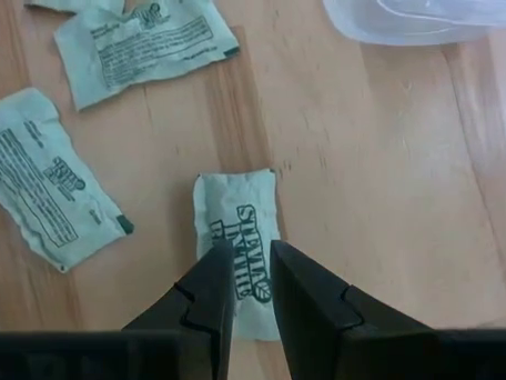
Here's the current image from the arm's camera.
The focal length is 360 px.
**Is the packet seen at 233,196's pixel column index in the image lower than the pale green paper sachet seen at 41,182's?**
no

**If you walked around to the far side and faced the camera, would the packet seen at 233,196 be on your right or left relative to the pale green paper sachet seen at 41,182?**
left

